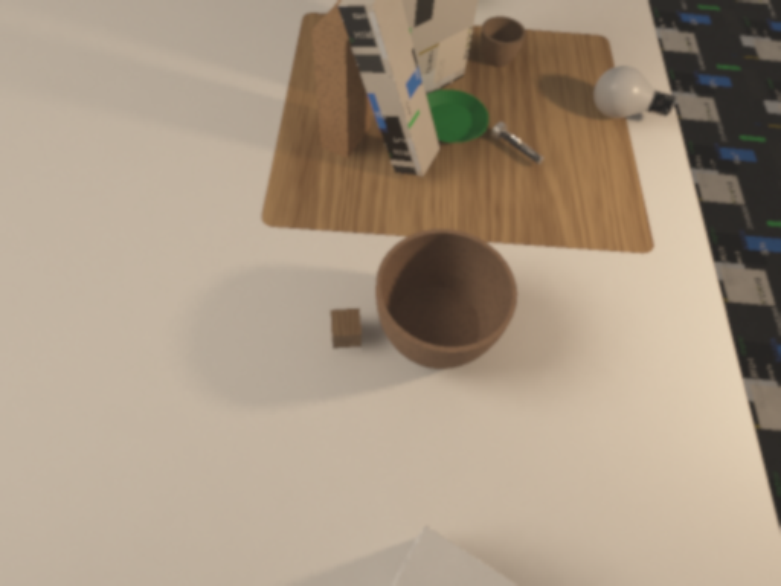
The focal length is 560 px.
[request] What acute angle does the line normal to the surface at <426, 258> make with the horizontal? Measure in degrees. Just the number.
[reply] 11
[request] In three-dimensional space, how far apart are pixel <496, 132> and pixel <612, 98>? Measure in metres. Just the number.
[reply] 0.137
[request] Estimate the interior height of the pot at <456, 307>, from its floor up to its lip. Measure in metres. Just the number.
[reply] 0.068
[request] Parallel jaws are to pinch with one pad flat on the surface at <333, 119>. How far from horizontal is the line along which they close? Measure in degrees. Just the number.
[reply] 0
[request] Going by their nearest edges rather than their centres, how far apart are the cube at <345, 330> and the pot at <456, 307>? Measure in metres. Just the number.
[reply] 0.017
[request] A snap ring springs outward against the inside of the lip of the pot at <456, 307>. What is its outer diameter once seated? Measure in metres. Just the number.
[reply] 0.108
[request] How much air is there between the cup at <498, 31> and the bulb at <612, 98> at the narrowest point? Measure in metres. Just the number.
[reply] 0.102
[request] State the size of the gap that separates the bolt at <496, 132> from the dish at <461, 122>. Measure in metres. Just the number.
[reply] 0.007
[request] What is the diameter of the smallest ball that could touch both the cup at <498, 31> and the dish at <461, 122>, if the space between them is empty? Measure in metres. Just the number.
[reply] 0.069
